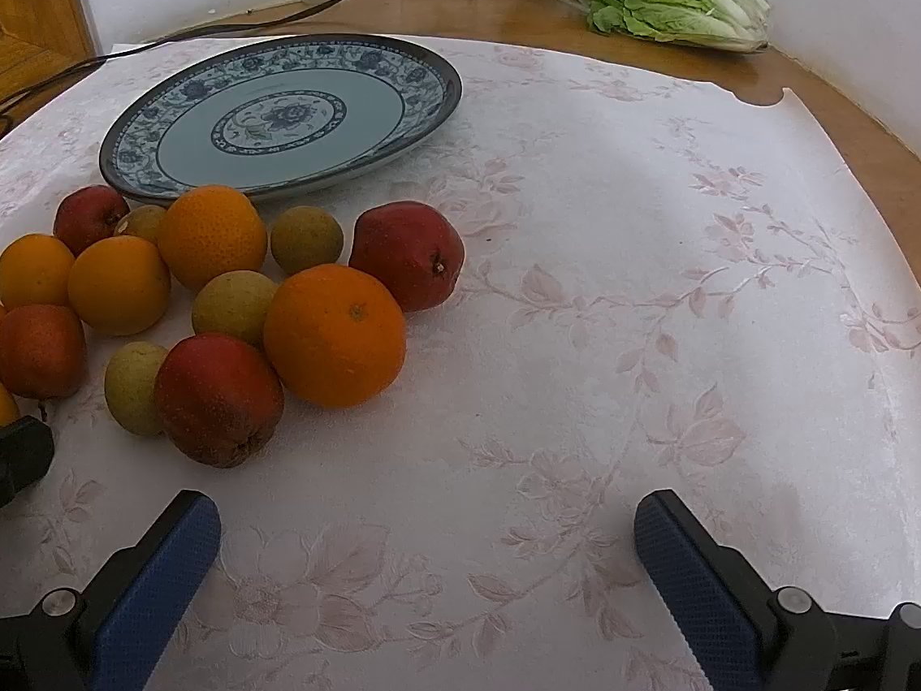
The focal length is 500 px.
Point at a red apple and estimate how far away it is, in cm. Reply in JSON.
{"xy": [403, 244], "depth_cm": 12.9}
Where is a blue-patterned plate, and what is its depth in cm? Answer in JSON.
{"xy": [286, 116], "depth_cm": 21.9}
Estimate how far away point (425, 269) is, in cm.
12.9
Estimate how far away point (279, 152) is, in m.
0.199
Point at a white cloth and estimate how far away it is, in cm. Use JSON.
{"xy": [425, 654], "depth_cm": 9.4}
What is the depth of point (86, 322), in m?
0.132
